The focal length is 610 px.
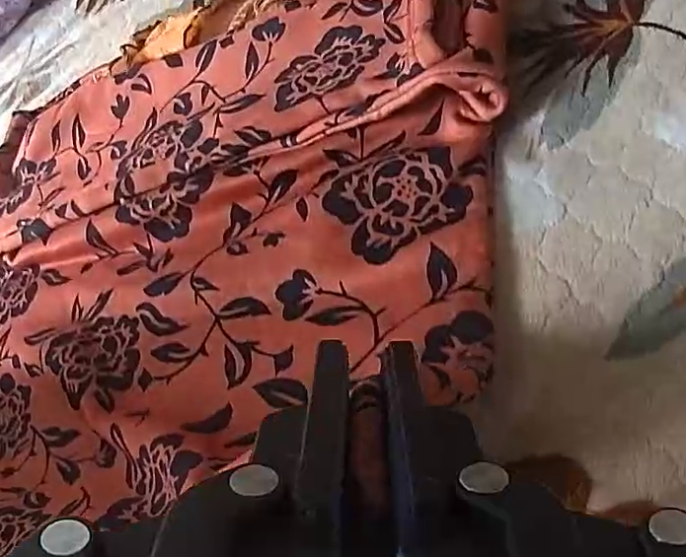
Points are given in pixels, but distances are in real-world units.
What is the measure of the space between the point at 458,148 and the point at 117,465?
246 mm

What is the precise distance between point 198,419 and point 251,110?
19.4cm

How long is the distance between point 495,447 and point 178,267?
0.688 feet

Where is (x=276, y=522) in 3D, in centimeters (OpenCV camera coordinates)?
(-0.9, 3.3, 7.8)

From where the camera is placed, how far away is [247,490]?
80 mm

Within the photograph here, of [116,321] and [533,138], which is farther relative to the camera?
[116,321]

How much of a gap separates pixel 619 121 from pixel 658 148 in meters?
0.028

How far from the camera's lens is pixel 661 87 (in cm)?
27.9

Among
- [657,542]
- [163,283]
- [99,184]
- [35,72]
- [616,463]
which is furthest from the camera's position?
[35,72]

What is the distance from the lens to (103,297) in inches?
14.82

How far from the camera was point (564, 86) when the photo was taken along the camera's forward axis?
30.6cm

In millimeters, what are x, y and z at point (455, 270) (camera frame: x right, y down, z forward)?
(51, -3, 275)

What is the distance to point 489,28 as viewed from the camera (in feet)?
1.018

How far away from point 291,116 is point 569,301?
19.4 cm

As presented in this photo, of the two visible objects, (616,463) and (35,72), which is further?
(35,72)

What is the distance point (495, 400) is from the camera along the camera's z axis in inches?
9.78

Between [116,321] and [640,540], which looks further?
[116,321]

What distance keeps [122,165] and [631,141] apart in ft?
1.075

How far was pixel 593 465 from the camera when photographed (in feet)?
0.716

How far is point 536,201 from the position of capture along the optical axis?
11.27 inches

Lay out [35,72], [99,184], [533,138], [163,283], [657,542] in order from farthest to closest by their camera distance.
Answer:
[35,72] > [99,184] > [163,283] > [533,138] > [657,542]

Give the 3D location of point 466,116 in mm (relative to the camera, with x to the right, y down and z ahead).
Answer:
(65, -84, 309)

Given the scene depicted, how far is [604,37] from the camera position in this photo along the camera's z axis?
1.009ft
